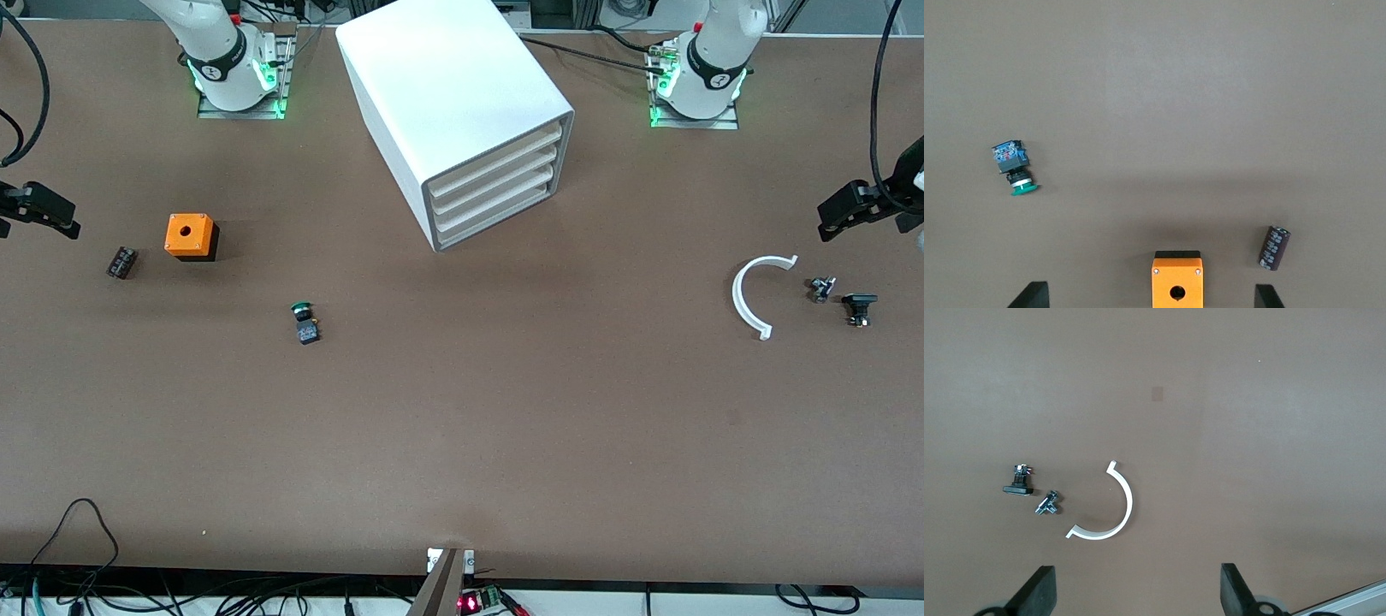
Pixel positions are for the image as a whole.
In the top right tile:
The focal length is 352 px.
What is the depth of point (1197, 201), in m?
0.541
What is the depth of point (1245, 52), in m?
0.510
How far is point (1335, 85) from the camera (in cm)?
51.6
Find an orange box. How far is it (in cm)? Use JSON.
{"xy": [1177, 285], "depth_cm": 49.7}
